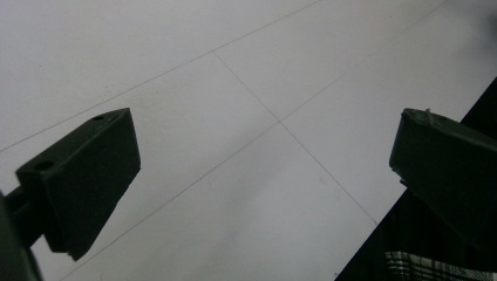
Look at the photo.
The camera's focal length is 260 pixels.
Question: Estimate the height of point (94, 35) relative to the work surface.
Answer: Approx. 0 mm

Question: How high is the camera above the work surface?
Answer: Approx. 176 mm

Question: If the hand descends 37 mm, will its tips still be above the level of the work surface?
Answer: Yes

